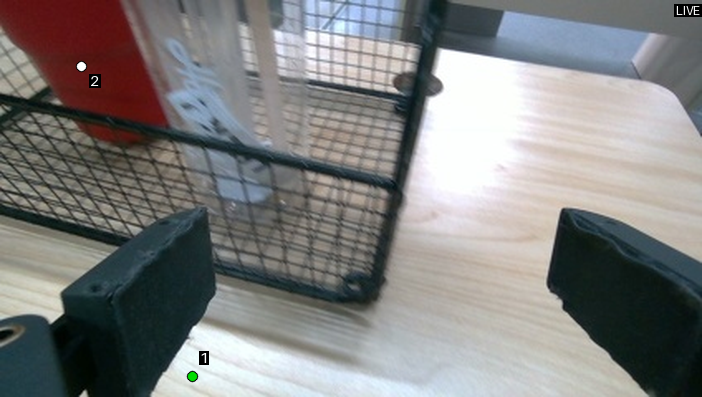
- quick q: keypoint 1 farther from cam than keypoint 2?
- No.
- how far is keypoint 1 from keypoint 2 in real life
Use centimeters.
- 18.6 cm.
